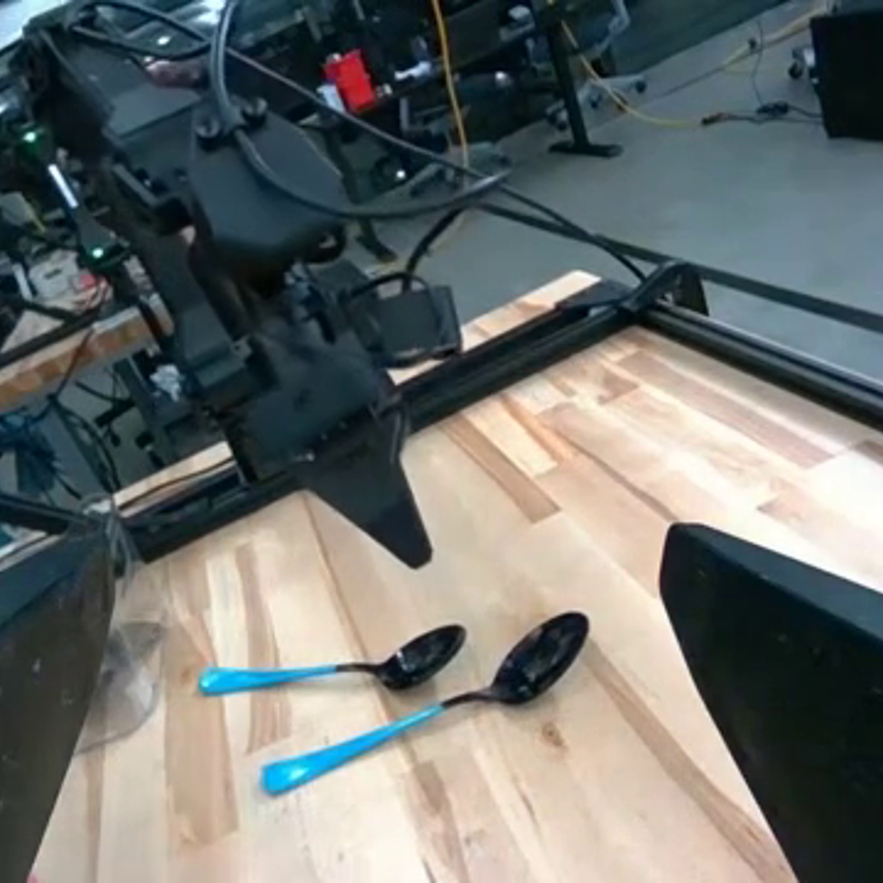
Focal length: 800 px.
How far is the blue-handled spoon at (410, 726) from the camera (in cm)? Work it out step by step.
Real size ~ 19.0 cm
Opposite edges: (281, 793), (584, 637)
Apparent size = sqrt((584 - 281)**2 + (793 - 637)**2) = 341 px
Depth = focal length * real size / apparent size = 800 * 19.0 / 341 = 44.6 cm
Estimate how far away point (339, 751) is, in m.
0.457
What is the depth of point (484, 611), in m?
0.510
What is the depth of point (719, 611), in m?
0.095
